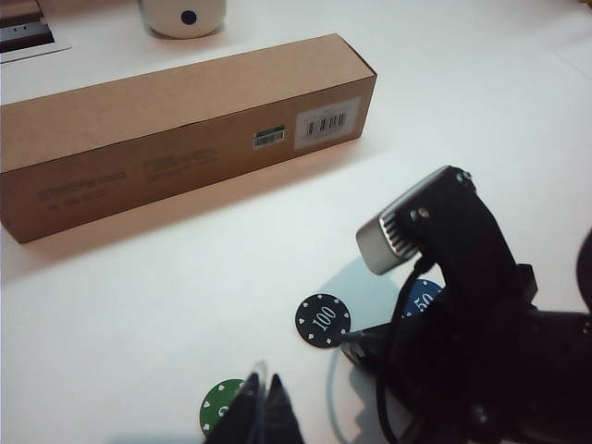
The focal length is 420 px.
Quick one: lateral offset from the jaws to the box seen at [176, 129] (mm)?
Something like 81 millimeters to the left.
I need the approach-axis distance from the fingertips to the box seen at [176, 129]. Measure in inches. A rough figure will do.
Estimated 9 inches.
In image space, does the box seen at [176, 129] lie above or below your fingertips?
The box seen at [176, 129] appears above the fingertips in the image.
